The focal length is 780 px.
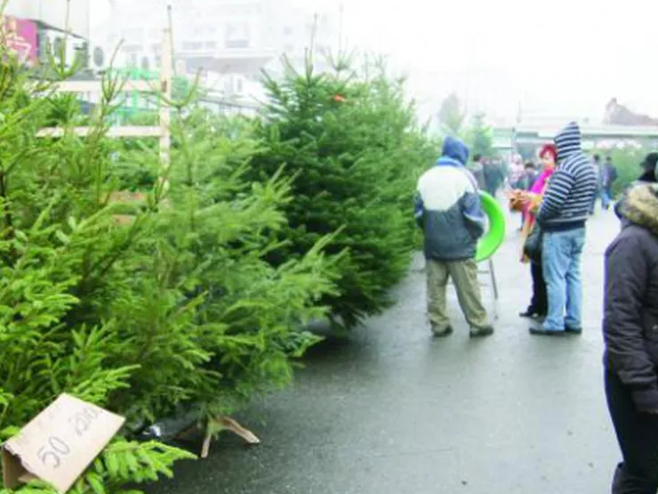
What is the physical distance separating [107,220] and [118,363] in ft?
2.95

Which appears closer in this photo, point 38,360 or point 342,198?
point 38,360

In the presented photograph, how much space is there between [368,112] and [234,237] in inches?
141

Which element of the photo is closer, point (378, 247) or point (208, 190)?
point (208, 190)

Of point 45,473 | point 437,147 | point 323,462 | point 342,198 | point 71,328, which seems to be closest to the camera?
point 45,473

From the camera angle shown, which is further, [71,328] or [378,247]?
[378,247]

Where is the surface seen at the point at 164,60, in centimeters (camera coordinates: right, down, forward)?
(-117, -134, 552)

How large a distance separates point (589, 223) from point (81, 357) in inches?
837

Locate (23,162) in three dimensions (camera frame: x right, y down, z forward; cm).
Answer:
(-114, -32, 285)

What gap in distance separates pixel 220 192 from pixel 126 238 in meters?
1.58

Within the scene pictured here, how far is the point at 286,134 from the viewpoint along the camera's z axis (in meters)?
6.91

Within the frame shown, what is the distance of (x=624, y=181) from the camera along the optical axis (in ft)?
123

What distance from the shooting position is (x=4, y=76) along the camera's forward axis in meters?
2.46

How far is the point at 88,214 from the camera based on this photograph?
10.3 feet

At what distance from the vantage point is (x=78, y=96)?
435 cm

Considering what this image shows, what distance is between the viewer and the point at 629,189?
12.6 feet

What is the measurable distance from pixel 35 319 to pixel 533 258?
271 inches

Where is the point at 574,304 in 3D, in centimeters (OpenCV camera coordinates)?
(247, 58, 818)

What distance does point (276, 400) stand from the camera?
5988mm

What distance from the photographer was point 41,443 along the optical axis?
224cm

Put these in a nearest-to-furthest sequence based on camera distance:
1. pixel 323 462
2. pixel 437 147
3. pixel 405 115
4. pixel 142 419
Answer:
pixel 142 419
pixel 323 462
pixel 405 115
pixel 437 147

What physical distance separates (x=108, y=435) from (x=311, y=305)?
3170mm

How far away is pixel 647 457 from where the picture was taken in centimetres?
345
